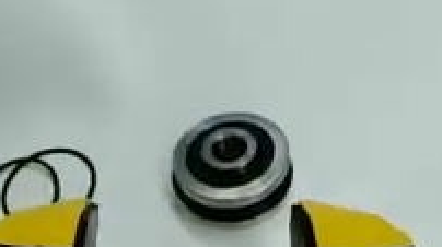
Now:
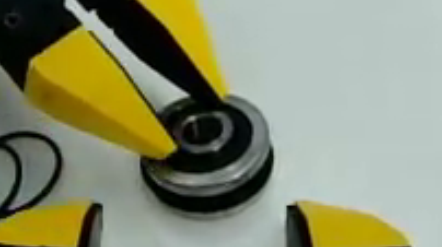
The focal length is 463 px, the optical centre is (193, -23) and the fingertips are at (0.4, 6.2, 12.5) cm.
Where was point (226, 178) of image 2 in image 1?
[250, 192]
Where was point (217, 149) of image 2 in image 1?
[243, 166]
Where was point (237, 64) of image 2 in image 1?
[255, 79]
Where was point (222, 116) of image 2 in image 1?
[246, 135]
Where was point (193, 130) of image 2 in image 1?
[220, 147]
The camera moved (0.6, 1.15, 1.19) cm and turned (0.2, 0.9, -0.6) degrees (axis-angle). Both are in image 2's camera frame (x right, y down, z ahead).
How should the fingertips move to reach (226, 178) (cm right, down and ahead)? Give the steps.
Same point in image 1: (250, 192)
Lens distortion: too large to triangulate
Depth: about 12.4 cm
Right of the camera: about 0.9 cm
Down from the camera: about 5.8 cm
From the fingertips = (right, down, depth) - fingertips = (0.9, 5.8, 12.4) - (0.4, 6.2, 12.5) = (0.5, -0.4, -0.1) cm
Between the fingers? yes
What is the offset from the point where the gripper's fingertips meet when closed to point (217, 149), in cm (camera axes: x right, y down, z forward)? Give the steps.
Same point in image 1: (243, 166)
Lens distortion: too large to triangulate
Depth: about 13.1 cm
Right of the camera: about 0.7 cm
Down from the camera: about 5.1 cm
From the fingertips = (right, down, depth) - fingertips = (0.7, 5.1, 13.1) - (0.4, 6.2, 12.5) = (0.3, -1.1, 0.6) cm
Between the fingers? maybe
